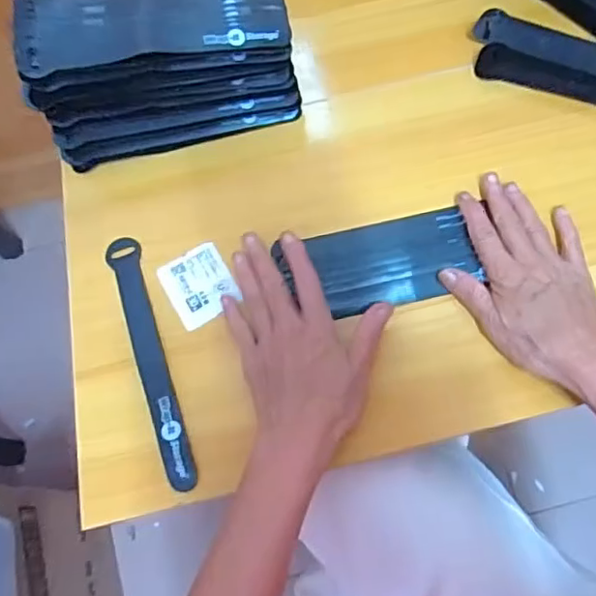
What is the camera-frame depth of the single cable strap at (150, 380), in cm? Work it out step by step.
Edges: (118, 238), (183, 492)
Physical size across the line of sight ≈ 19.3 cm
Size in pixels = √((183 − 118)² + (492 − 238)²) = 262 px
Focal length ≈ 600 px
Depth = focal length × physical size ÷ size in pixels = 600 × 19.3 ÷ 262 = 44.2 cm
